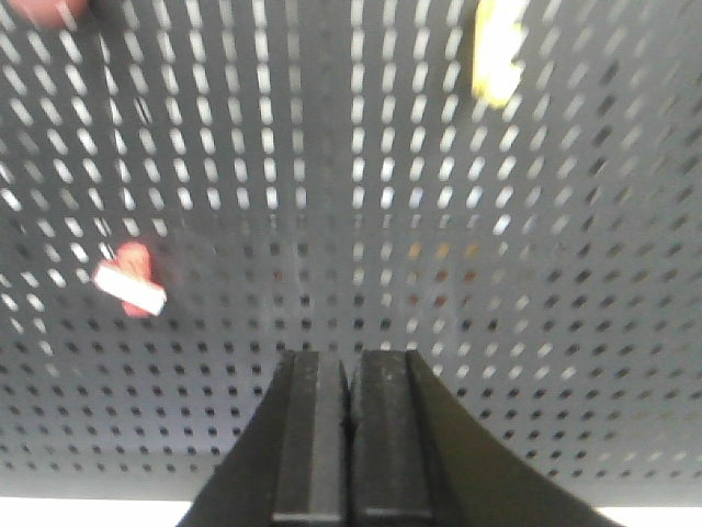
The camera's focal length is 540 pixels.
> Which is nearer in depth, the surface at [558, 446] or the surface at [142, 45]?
the surface at [142, 45]
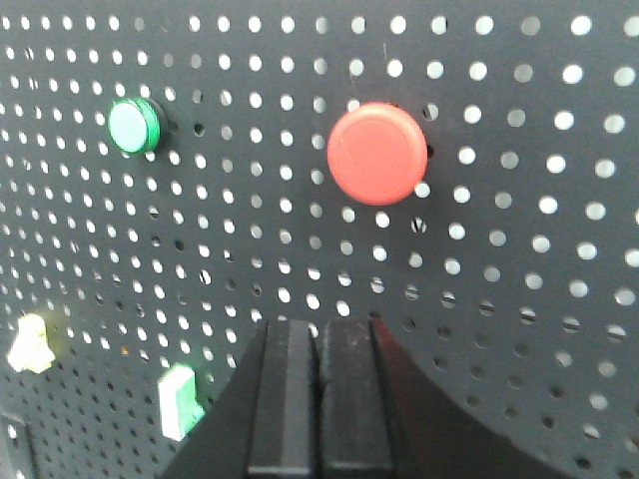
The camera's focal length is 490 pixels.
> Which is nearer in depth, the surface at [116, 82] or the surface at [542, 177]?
the surface at [542, 177]
